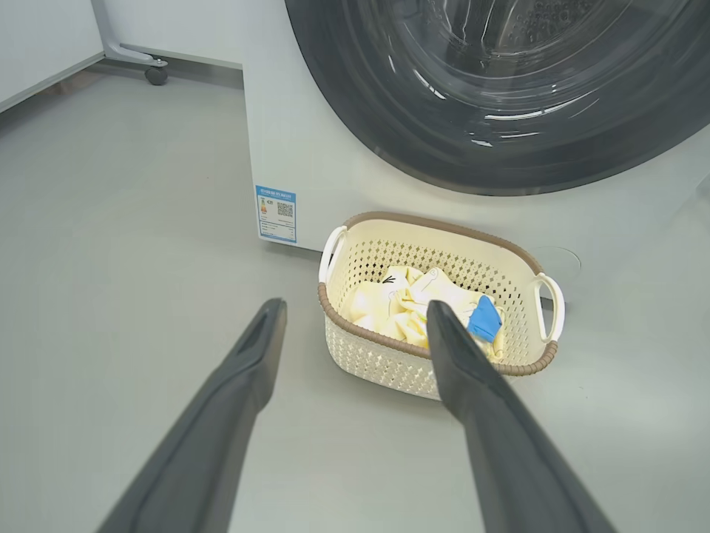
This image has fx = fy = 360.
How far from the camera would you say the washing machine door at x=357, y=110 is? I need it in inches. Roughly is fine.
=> about 16 inches
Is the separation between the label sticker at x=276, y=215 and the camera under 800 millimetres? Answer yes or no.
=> yes
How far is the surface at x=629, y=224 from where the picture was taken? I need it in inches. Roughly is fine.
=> about 19 inches
